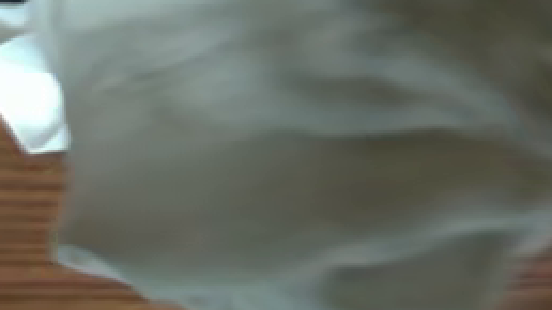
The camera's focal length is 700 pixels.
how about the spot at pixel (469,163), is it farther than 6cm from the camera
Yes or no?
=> Yes
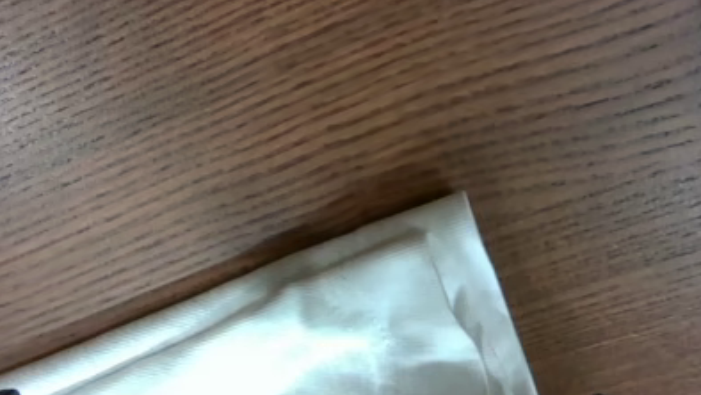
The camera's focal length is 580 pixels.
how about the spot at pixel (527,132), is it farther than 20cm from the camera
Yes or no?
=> No
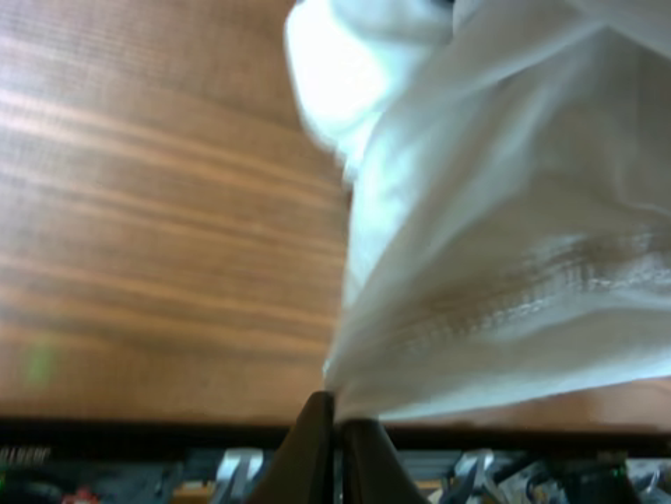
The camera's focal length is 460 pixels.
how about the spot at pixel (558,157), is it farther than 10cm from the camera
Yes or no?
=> Yes
